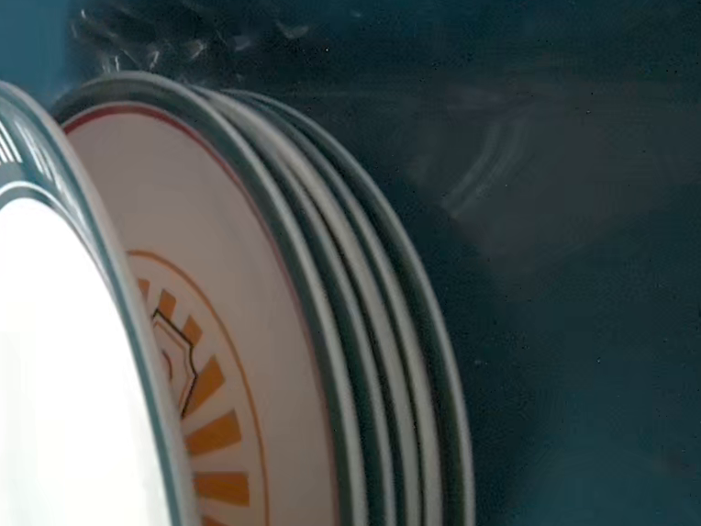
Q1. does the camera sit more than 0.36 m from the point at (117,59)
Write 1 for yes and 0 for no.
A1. 0

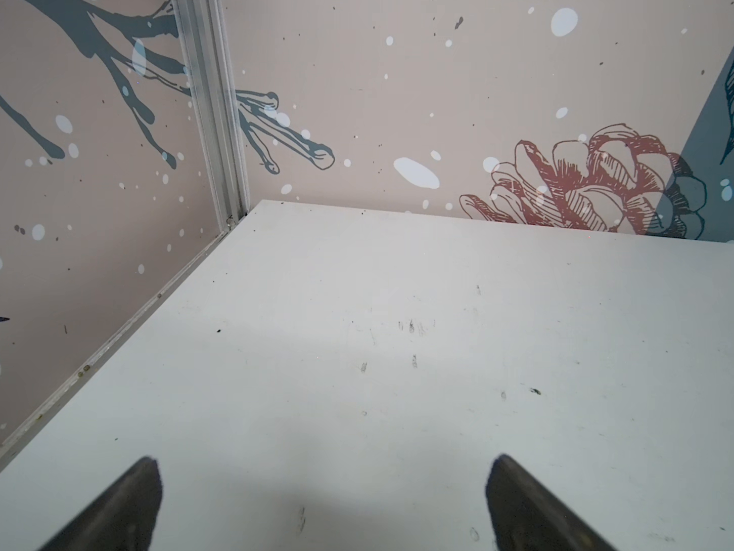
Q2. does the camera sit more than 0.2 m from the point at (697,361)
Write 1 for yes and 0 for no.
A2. 1

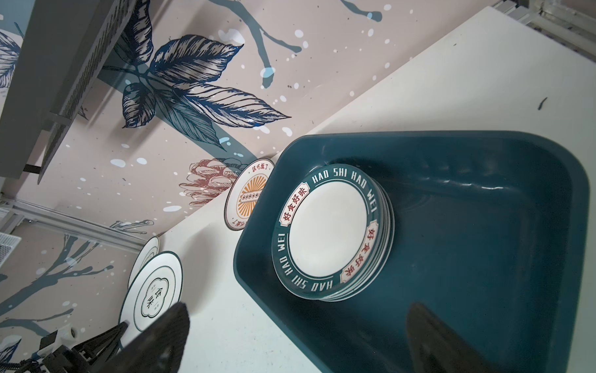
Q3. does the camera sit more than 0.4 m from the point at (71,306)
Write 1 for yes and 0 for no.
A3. 1

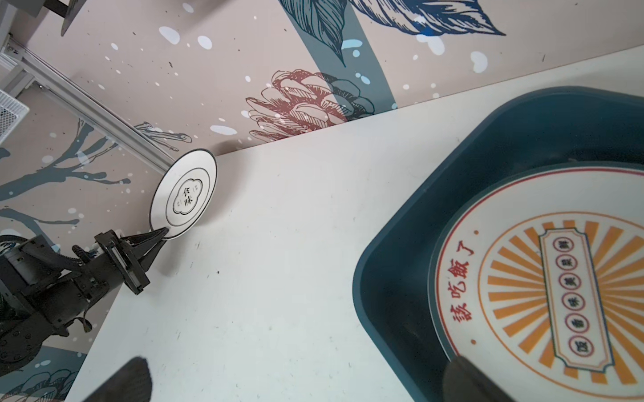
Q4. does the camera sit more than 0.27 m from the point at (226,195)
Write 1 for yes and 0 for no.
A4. 1

